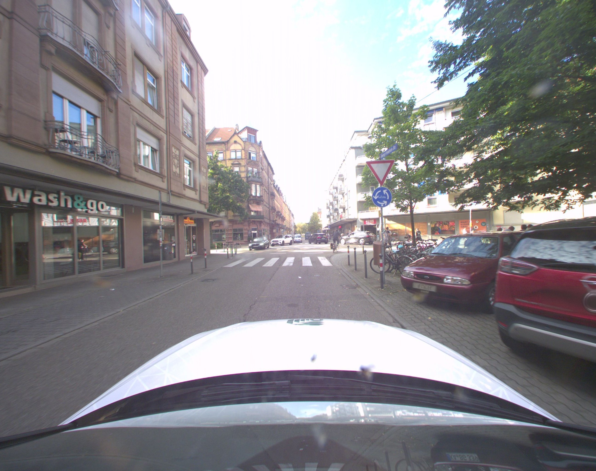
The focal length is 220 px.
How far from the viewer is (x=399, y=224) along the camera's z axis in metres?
31.2

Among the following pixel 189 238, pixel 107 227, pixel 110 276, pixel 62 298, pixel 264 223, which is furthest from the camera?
pixel 264 223

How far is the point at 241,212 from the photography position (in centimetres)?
3506

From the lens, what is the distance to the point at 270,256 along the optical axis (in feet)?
51.9

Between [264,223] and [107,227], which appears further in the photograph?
[264,223]

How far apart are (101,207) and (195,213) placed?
5903 millimetres

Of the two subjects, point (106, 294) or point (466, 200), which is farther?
point (466, 200)

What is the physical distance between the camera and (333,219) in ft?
197

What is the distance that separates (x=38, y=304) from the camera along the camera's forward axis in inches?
205

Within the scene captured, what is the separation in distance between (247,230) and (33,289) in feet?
111

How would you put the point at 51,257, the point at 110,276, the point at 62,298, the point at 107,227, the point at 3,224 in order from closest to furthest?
1. the point at 62,298
2. the point at 3,224
3. the point at 51,257
4. the point at 110,276
5. the point at 107,227

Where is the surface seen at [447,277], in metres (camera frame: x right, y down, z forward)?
(2.70, 0.80, 4.16)

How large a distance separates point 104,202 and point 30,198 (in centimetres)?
230

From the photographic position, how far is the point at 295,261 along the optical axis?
12606 mm

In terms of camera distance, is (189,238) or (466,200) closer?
(466,200)

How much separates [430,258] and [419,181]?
7977mm

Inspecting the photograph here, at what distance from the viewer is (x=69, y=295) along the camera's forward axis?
5915mm

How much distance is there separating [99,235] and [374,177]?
40.4 ft

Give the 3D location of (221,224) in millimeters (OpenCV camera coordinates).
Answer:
(-14592, -1797, 40384)

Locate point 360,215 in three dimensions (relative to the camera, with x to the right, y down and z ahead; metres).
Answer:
(8.88, -2.83, 33.70)

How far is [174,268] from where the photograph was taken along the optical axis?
10.7 meters

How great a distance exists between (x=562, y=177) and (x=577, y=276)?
700 centimetres

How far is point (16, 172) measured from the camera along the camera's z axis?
535 centimetres
